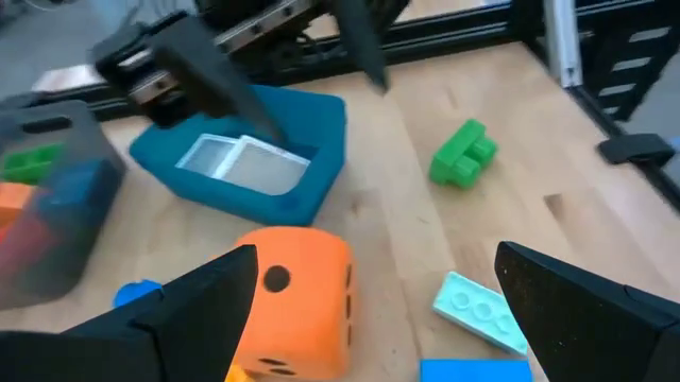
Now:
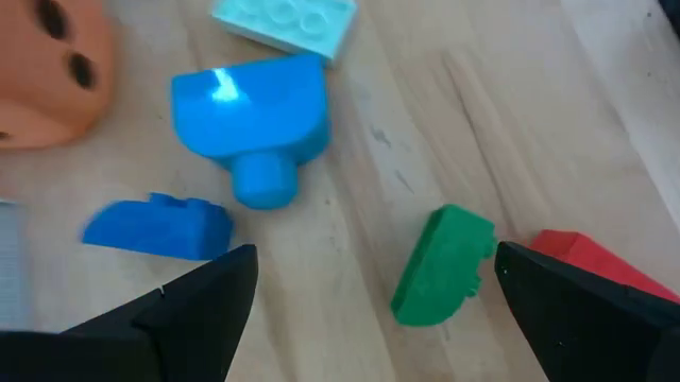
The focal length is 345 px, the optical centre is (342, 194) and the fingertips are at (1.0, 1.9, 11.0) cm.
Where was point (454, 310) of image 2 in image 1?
out of view
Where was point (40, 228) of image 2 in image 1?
out of view
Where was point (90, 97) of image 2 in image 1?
[348, 352]
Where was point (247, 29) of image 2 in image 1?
[457, 319]
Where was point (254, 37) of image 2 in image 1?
[464, 325]
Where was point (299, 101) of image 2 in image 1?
out of view
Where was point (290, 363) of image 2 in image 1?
out of view
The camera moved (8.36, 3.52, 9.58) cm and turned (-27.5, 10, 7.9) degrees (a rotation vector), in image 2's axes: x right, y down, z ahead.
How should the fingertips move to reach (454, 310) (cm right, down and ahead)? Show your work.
In image 1: out of view, so can't triangulate
Depth by eye ≈ 12.0 cm
Right of the camera = (x − centre x) × depth / focal length = (454 − 342) × 12.0 / 345 = 3.9 cm
Down from the camera = (y − centre y) × depth / focal length = (310 − 194) × 12.0 / 345 = 4.0 cm
From the fingertips = (right, down, depth) − fingertips = (3.9, 4.0, 12.0) − (1.0, 1.9, 11.0) = (2.9, 2.1, 1.0) cm
Between the fingers? no
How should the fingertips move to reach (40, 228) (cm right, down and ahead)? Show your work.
In image 1: out of view, so can't triangulate
Depth by eye ≈ 16.5 cm
Right of the camera ≈ -14.6 cm
Down from the camera ≈ 1.7 cm
From the fingertips = (right, down, depth) − fingertips = (-14.6, 1.7, 16.5) − (1.0, 1.9, 11.0) = (-15.6, -0.2, 5.5) cm
Between the fingers? no
